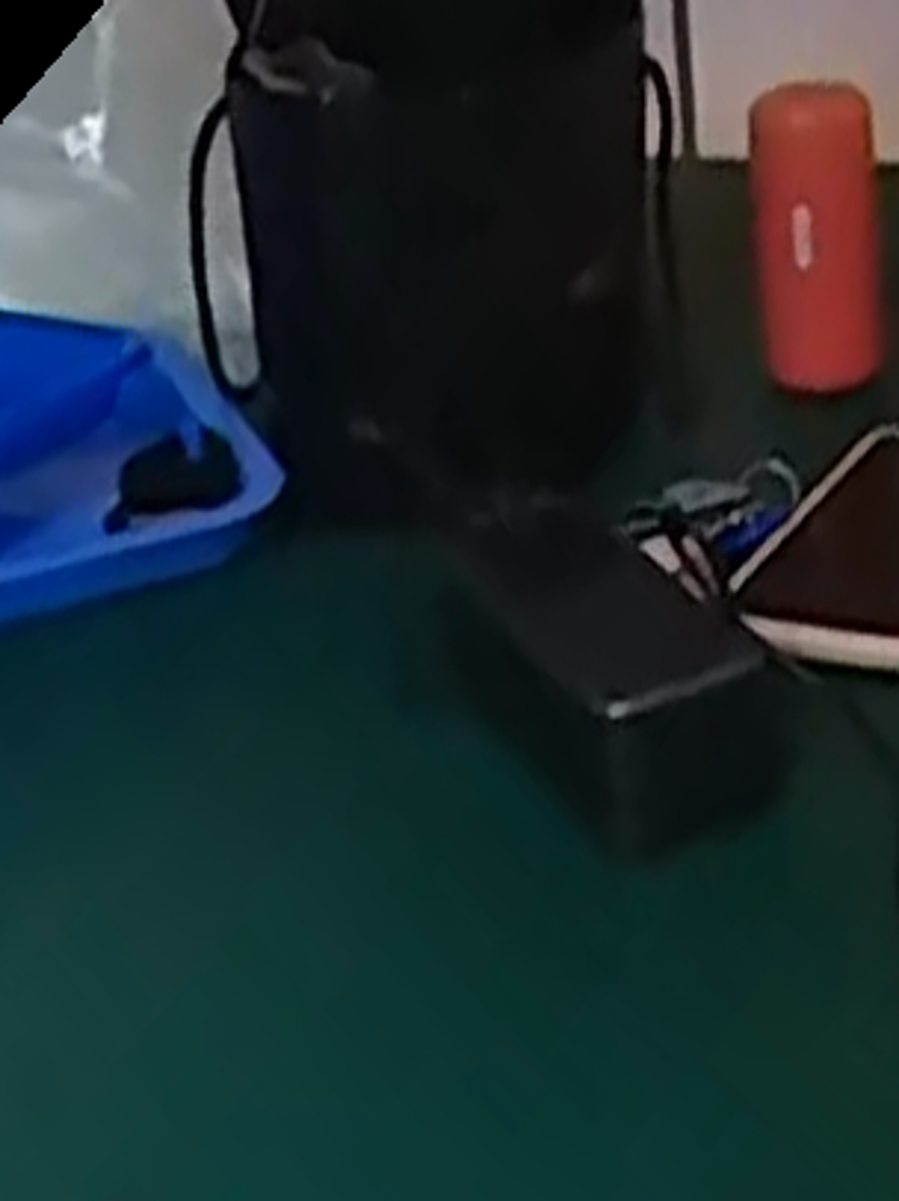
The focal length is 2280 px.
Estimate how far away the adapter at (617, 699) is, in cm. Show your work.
Edge pixels: (471, 514), (748, 814)
True size ~ 12.4 cm
Size in the image = sqrt((748 - 471)**2 + (814 - 514)**2) = 408 px
Depth = focal length * true size / size in the image = 2280 * 12.4 / 408 = 69.3 cm
